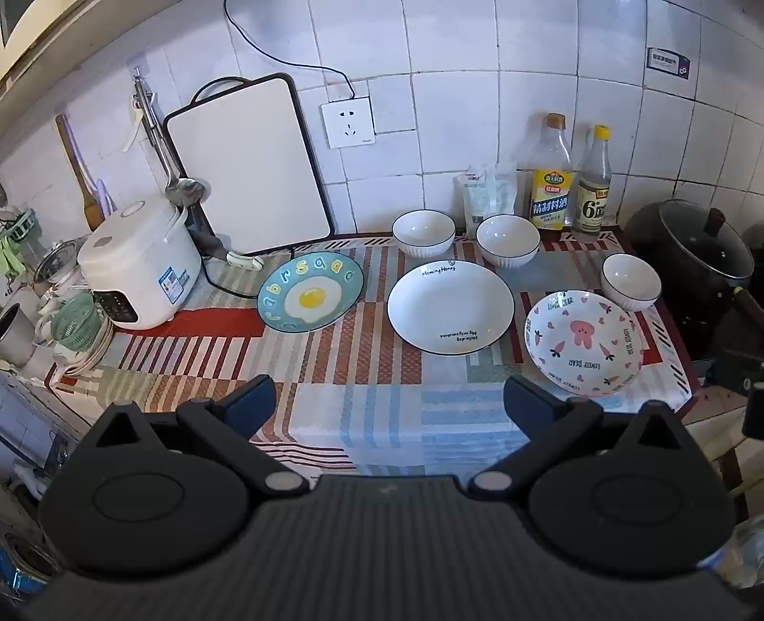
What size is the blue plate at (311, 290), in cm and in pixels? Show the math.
True size: about 19.5 cm
Edge pixels: (261, 316), (360, 267)
Size in pixels = sqrt((360 - 261)^2 + (316 - 267)^2) = 110 px
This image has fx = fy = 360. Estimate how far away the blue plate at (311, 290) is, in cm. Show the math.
Distance = focal length * true size / size in pixels = 360 * 19.5 / 110 = 63.8 cm
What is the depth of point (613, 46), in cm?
39.8
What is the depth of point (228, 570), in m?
0.038
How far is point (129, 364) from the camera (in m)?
0.561
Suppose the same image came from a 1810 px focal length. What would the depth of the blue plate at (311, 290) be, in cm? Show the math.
Distance = focal length * true size / size in pixels = 1810 * 19.5 / 110 = 320.9 cm
